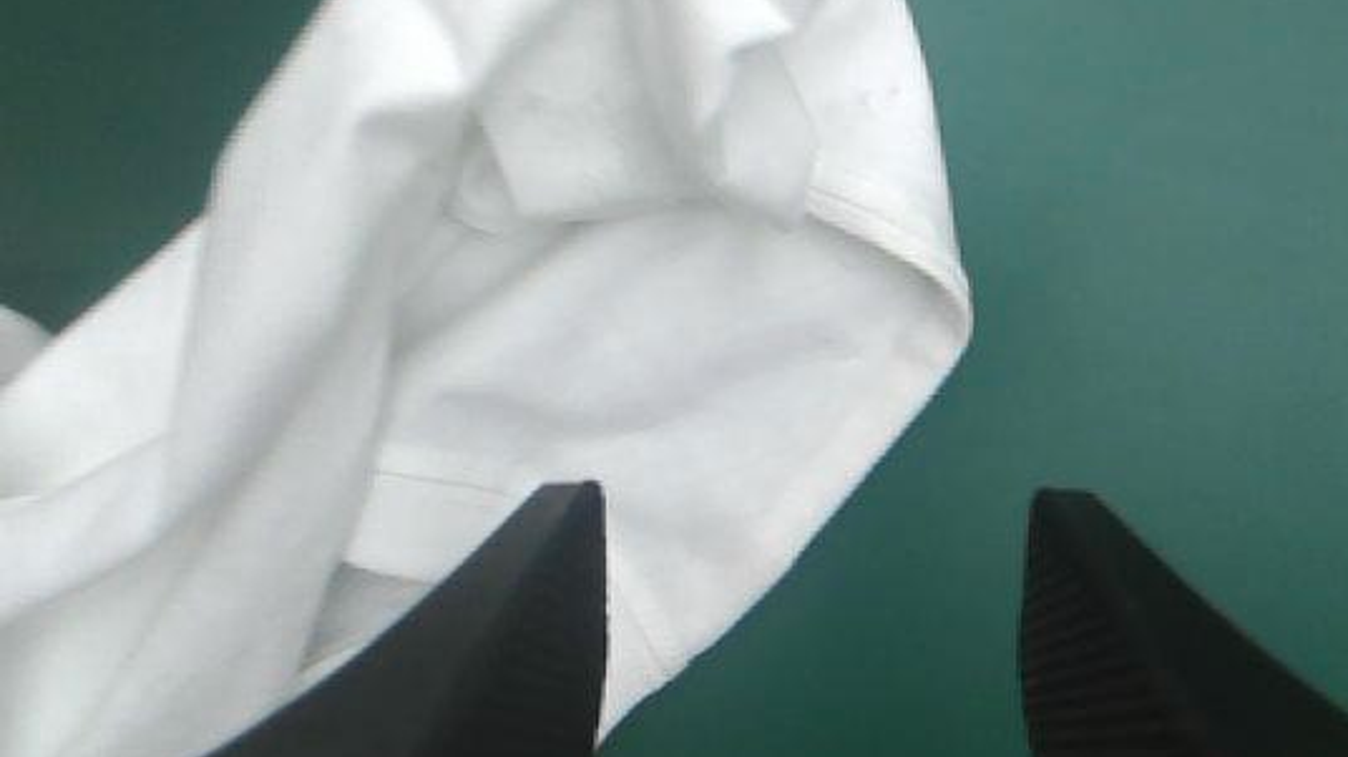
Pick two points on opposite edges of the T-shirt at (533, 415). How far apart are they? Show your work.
Physical span ≈ 12.8 cm
Opposite edges: (236, 131), (741, 614)
Span in the image = sqrt((741 - 236)^2 + (614 - 131)^2) = 699 px
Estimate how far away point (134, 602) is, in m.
0.24
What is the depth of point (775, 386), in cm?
24.1
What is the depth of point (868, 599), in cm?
24.8
